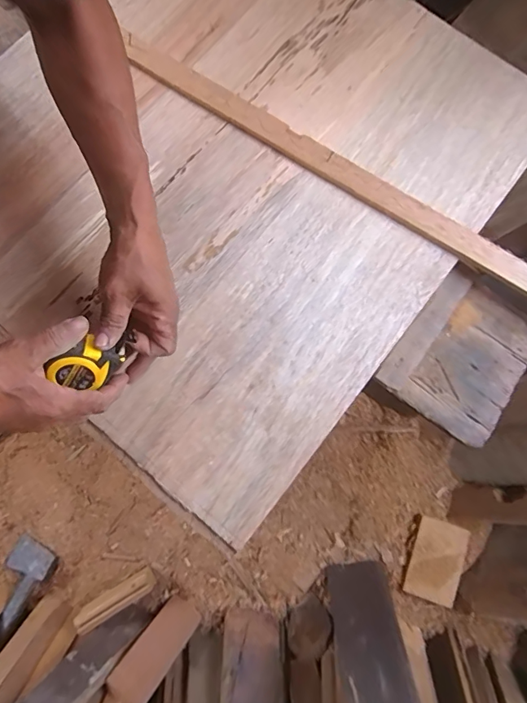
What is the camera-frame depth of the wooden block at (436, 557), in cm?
98.2
